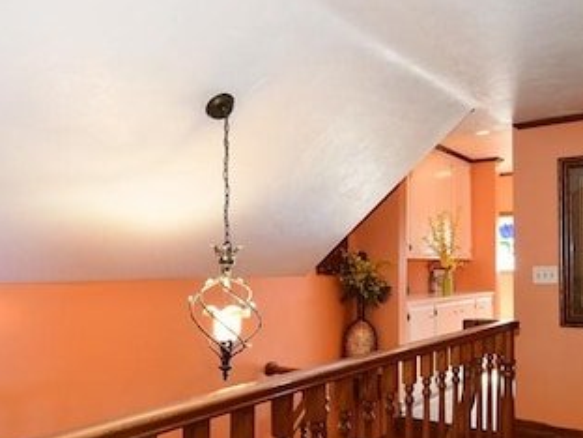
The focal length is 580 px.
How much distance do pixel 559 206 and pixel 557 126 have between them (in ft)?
1.82

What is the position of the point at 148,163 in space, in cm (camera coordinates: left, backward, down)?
(61, -258, -23)

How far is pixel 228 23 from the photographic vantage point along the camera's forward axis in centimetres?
214

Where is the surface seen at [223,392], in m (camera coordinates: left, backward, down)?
(0.16, -1.40, 0.42)

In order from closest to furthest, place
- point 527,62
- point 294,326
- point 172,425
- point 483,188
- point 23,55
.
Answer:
point 172,425 < point 23,55 < point 527,62 < point 294,326 < point 483,188

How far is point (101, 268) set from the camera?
3078 millimetres

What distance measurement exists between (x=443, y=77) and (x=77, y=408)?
2551 millimetres

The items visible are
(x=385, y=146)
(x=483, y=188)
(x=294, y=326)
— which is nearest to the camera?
(x=385, y=146)

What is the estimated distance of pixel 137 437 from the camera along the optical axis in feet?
3.86

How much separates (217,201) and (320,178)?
618mm

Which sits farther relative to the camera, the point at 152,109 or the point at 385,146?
the point at 385,146

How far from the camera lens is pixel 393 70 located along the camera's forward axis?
281cm

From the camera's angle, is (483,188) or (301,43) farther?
(483,188)

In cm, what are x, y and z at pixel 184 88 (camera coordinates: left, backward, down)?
(41, -232, -49)

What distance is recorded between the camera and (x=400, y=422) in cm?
408

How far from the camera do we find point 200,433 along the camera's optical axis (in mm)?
1341

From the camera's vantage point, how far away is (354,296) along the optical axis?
4.62 metres

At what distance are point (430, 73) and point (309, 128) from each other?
680 mm

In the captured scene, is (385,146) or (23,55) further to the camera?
(385,146)

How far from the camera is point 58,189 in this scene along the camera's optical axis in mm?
2461

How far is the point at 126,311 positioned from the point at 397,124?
72.0 inches

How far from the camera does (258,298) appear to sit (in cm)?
398

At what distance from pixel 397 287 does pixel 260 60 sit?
2.67 m
